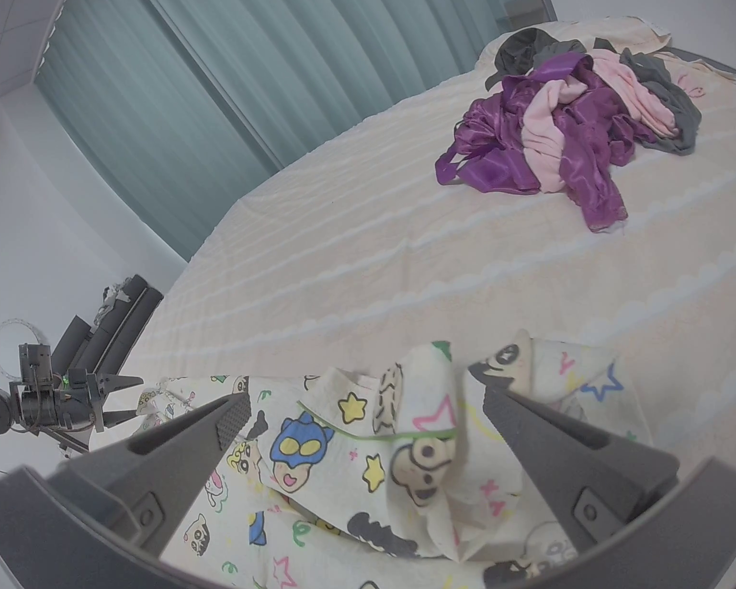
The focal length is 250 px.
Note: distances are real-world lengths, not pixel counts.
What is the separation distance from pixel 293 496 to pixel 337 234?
333 millimetres

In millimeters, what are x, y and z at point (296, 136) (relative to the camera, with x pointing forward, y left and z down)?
(1296, 438, -961)

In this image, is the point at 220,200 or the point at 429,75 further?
the point at 220,200

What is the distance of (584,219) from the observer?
6.92 inches

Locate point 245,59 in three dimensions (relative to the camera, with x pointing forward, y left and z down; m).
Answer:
(0.924, 0.686, -1.302)

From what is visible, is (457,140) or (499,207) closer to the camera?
(499,207)

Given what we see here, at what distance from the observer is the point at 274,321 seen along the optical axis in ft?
1.02

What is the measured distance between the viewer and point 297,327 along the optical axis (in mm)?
279

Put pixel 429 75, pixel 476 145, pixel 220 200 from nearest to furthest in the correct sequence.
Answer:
pixel 476 145, pixel 429 75, pixel 220 200

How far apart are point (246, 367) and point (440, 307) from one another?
0.780 ft

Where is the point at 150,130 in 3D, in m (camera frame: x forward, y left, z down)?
(1.160, 1.567, -1.141)

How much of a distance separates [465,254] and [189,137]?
196.2 centimetres

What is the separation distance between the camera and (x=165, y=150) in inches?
50.93

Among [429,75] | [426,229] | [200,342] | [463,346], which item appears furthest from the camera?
[429,75]

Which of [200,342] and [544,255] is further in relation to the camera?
[200,342]

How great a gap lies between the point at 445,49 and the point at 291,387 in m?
1.57

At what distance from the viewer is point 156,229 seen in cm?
185.4

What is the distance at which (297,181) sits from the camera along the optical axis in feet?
2.61

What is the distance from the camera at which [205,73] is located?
3.115ft

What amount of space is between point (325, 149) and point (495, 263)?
1.00 meters

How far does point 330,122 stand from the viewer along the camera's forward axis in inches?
48.60

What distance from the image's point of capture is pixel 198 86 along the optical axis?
3.301 feet

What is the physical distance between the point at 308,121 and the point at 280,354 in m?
1.47
